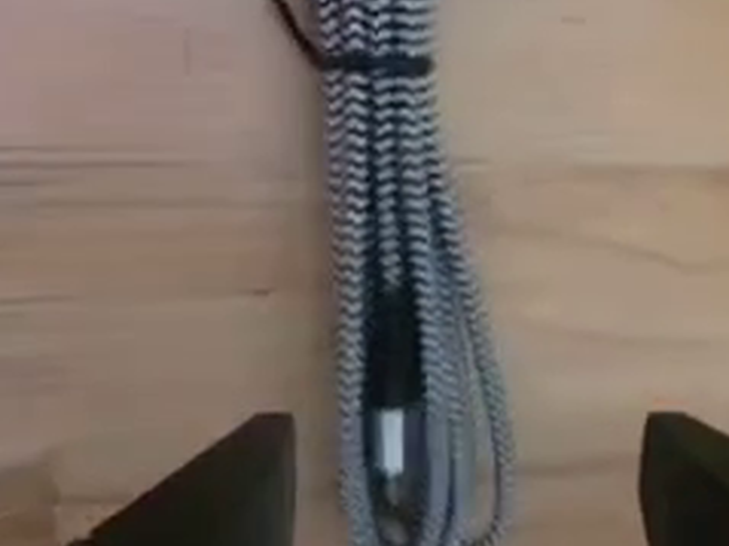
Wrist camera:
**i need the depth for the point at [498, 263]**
16.4 cm

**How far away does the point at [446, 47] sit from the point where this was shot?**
15.4 cm

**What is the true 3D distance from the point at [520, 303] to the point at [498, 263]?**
0.8 cm

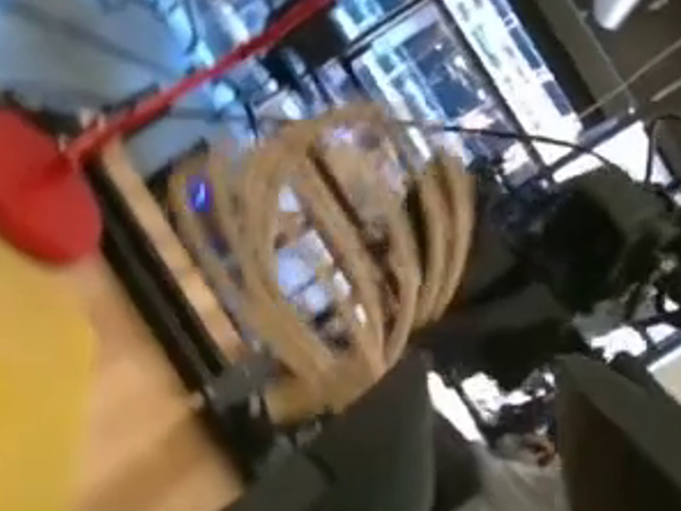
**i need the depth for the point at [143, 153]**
335.5 cm

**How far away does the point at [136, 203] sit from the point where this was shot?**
86.3 cm

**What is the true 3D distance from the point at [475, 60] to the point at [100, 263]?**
434.3 cm

